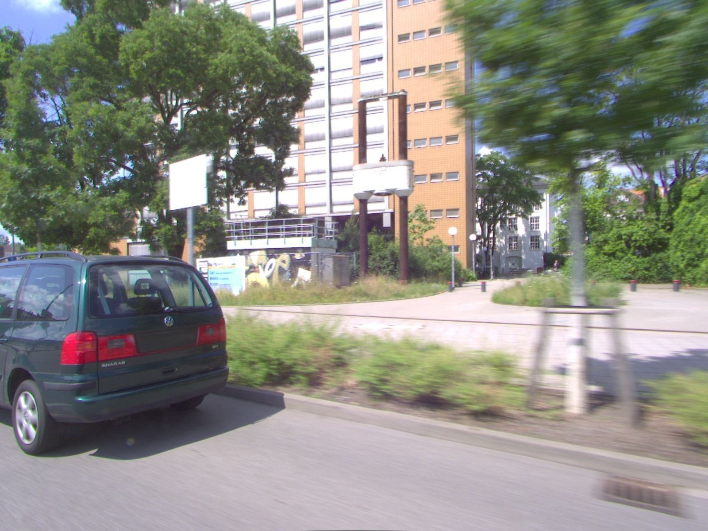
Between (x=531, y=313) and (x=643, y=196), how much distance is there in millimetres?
25788

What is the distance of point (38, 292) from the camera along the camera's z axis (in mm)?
3912

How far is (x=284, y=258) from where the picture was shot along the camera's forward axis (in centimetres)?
2012

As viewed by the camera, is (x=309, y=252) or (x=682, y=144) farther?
(x=309, y=252)

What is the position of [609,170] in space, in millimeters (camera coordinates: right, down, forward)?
(2413, -863, 4125)

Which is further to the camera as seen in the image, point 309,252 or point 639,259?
point 639,259

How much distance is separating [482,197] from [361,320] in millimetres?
63449

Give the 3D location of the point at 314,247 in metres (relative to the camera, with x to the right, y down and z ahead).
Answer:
(-1.79, -0.80, 19.69)

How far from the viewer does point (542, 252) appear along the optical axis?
79.4 m

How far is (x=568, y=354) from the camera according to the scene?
7260 mm

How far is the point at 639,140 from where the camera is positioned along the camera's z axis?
3.82m

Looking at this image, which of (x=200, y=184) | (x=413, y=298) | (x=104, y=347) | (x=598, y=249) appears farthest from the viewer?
(x=598, y=249)

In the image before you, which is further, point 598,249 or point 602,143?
point 598,249

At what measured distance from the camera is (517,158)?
4.67 m

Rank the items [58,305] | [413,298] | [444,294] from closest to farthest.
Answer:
[58,305], [413,298], [444,294]

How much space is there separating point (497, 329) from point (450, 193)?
36.5 metres

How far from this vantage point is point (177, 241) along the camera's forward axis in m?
23.8

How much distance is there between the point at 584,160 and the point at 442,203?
41709 millimetres

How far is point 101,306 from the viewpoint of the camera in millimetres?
3352

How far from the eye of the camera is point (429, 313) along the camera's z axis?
42.7ft

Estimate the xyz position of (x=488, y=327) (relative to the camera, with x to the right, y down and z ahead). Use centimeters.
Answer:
(318, 140, 1025)

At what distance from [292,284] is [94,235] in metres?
12.2

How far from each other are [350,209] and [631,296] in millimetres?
34340
